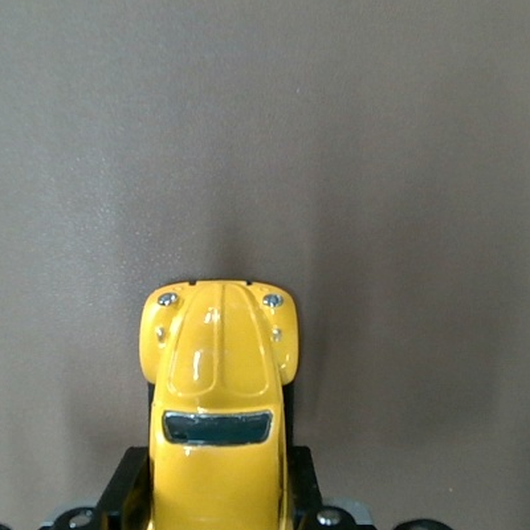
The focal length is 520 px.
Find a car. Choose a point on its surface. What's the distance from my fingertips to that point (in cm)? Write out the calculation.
Where the fingertips would meet: pixel (217, 474), depth ≈ 16.4 cm
Car: pixel (216, 339), depth ≈ 14.4 cm
Ahead = object depth - fingertip depth = 14.4 - 16.4 = -2.0 cm
Right of the fingertips ≈ 0.1 cm
Down from the fingertips ≈ -4.6 cm
Total distance = √(ahead² + right² + down²) = √((-2.0)² + 0.1² + (-4.6)²) = 5.0 cm
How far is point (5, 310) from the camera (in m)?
0.16
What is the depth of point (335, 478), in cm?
17.1
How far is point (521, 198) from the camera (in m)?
0.17
